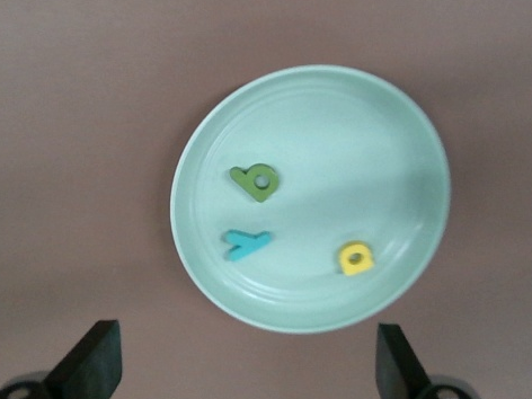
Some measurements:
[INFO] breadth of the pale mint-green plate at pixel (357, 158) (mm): 196
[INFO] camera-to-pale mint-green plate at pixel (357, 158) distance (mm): 320
